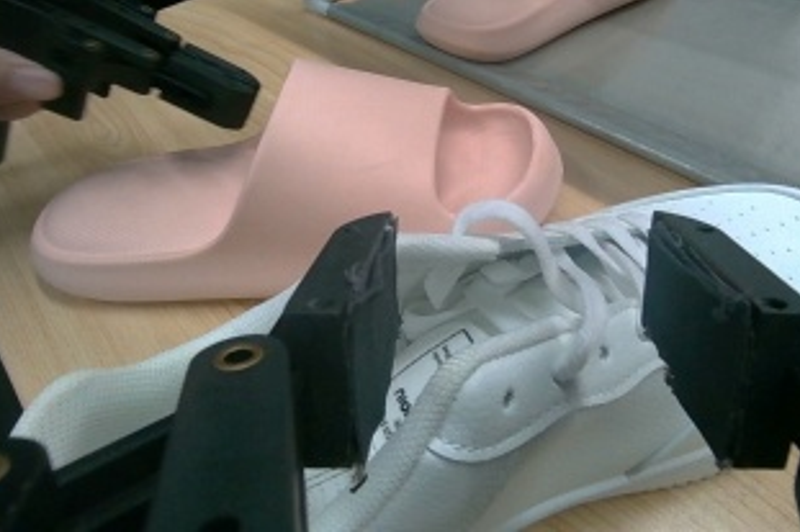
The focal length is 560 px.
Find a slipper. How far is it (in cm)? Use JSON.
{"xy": [320, 173], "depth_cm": 22.3}
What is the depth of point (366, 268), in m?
0.082
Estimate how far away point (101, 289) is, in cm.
26.0
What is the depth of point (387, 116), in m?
0.247
